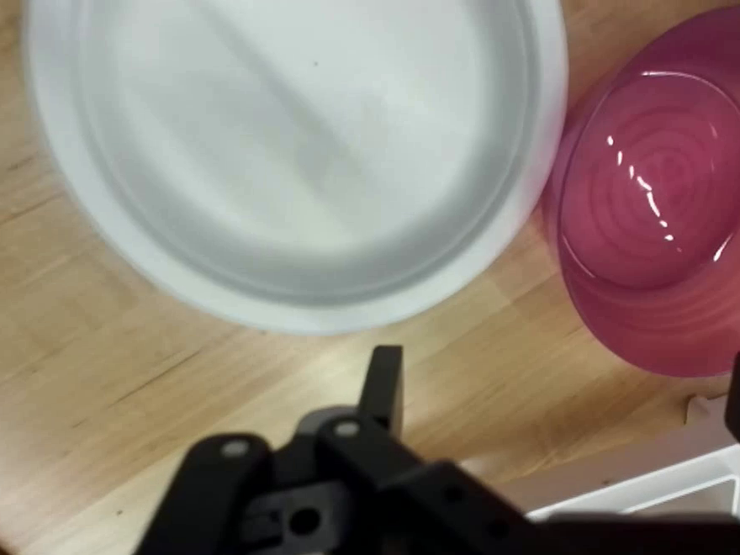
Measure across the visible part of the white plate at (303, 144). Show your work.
Real span ≈ 14.9 cm
Edge pixels: (60, 166), (549, 166)
Apparent span = 549 - 60 = 489 px
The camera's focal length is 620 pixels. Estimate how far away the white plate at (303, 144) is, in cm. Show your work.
Distance = focal length × real span / apparent span = 620 × 14.9 / 489 = 18.9 cm
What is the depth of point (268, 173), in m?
0.20
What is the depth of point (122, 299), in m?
0.21
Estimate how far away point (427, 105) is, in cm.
20.8
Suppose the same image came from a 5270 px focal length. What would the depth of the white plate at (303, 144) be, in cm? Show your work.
Distance = focal length × real span / apparent span = 5270 × 14.9 / 489 = 160.6 cm
